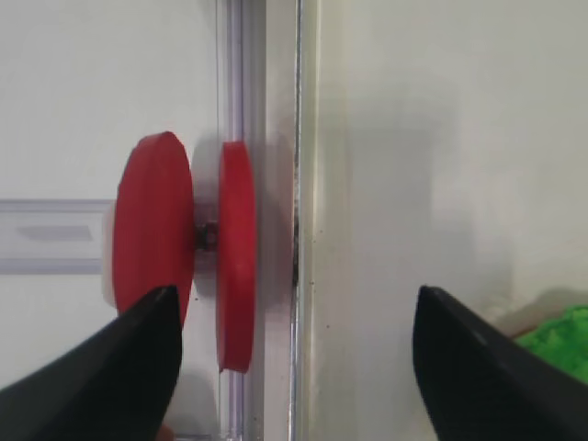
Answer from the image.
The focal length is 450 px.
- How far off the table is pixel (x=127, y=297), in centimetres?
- 8.5 cm
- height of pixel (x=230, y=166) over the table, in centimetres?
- 6.8 cm
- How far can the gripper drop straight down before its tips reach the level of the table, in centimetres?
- 9.3 cm
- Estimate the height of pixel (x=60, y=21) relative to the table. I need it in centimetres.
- 0.0 cm
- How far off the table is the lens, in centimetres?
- 21.1 cm
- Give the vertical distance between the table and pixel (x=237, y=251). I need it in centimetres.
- 8.1 cm
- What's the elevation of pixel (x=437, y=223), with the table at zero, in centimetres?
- 0.0 cm
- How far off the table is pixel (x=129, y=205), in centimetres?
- 8.2 cm
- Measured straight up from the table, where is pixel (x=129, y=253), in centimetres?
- 8.5 cm
